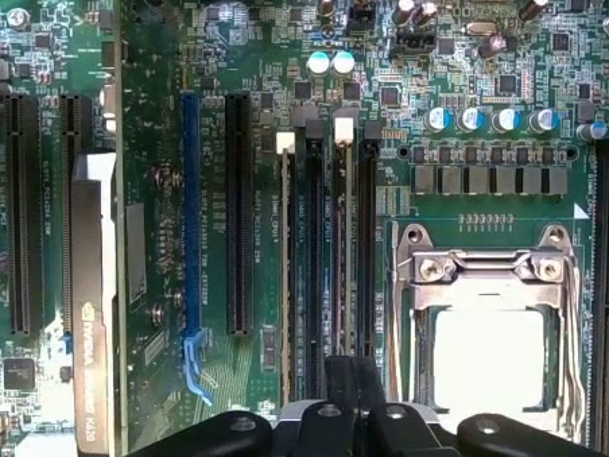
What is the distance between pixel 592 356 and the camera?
211mm

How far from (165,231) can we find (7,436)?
116 mm

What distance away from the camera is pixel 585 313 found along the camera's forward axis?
0.688ft

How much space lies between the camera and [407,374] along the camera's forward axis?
0.681 feet

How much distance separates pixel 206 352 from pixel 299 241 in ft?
0.187

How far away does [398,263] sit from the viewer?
0.205 m

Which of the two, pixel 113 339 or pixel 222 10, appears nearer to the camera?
pixel 113 339

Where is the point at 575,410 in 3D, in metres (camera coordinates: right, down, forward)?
(0.107, 0.072, 0.209)

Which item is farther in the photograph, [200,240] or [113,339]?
[200,240]

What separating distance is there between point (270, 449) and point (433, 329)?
116 millimetres

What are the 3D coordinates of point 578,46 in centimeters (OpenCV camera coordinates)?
(10.7, -7.1, 20.2)

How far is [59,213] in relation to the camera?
0.670 feet

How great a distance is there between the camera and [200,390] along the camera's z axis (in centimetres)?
20.0

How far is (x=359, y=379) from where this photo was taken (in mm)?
138

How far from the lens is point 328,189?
20.2 cm

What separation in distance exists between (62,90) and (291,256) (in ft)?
0.355

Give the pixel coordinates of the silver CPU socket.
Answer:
(487,345)
